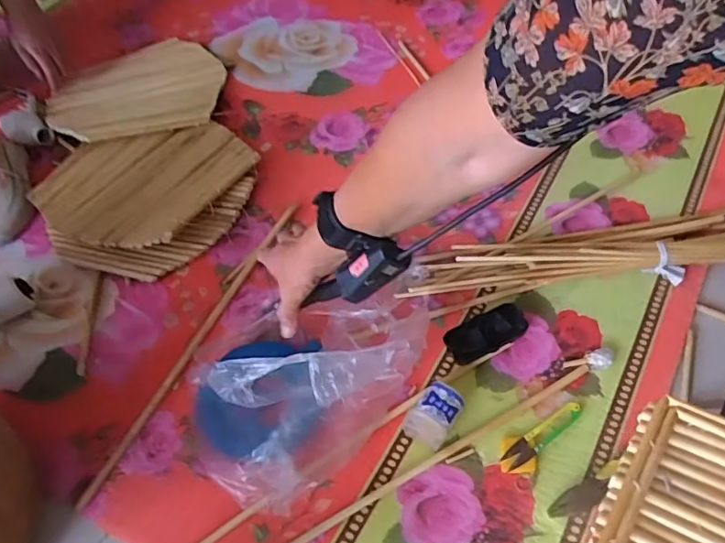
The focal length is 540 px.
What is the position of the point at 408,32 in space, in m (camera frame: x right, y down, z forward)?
(0.102, -0.494, 1.136)

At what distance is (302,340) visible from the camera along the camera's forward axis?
704 mm

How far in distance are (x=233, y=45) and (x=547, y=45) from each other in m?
1.047

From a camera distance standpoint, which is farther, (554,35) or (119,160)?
(119,160)

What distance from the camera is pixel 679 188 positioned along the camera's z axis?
813mm

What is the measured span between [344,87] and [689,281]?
699mm

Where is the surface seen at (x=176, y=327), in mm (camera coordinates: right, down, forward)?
(-250, 79, 788)

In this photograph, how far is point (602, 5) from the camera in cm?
21.4

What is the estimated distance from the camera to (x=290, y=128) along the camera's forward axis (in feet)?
3.259

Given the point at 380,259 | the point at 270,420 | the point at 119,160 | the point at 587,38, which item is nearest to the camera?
the point at 587,38

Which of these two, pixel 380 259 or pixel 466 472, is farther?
pixel 466 472

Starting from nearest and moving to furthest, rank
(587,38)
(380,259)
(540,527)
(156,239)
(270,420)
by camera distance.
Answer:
(587,38) → (380,259) → (540,527) → (270,420) → (156,239)

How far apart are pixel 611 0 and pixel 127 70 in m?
1.122

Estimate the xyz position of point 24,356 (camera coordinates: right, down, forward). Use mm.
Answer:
(-450, 118, 804)

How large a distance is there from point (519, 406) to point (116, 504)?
48.0 cm

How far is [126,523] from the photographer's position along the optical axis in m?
0.640

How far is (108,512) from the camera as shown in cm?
65.1

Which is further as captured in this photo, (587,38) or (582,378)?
(582,378)

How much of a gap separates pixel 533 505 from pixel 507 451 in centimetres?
6.4

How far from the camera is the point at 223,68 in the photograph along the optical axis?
1.091 metres

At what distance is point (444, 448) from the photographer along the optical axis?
2.016ft

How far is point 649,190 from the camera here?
82.3 cm

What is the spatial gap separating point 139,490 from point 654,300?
68.7cm
